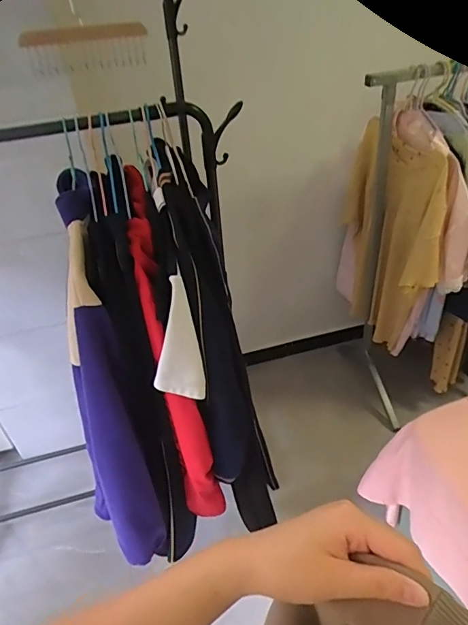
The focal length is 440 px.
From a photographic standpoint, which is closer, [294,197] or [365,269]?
[365,269]

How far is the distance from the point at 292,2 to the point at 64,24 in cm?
69.2

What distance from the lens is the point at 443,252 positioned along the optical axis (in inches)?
47.93

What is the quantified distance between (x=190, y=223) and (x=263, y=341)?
1.336 meters

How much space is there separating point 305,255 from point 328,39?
817mm

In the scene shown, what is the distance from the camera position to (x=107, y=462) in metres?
0.905

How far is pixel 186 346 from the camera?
0.788m

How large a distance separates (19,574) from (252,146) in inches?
65.95

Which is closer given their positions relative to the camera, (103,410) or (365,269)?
(103,410)

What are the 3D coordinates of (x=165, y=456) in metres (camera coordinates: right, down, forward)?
(-0.149, 0.313, 0.963)

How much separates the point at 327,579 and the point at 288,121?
1.501 m

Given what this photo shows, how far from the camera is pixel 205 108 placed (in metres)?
1.193

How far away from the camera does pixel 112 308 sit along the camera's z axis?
30.65 inches

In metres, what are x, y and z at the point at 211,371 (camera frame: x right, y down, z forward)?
(-0.043, 0.115, 0.866)

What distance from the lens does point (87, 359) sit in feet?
2.675

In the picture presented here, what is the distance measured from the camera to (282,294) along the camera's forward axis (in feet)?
6.513

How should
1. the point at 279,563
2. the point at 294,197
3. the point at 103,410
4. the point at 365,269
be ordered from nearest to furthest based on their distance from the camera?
the point at 279,563 → the point at 103,410 → the point at 365,269 → the point at 294,197

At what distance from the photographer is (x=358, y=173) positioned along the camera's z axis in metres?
1.437

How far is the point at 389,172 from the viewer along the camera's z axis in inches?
50.64

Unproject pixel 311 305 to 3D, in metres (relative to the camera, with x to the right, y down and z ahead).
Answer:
(0.353, -0.033, 2.023)

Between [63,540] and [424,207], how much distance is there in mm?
1585

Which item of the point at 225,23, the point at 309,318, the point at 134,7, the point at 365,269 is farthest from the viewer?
the point at 309,318

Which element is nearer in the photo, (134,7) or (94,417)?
(94,417)
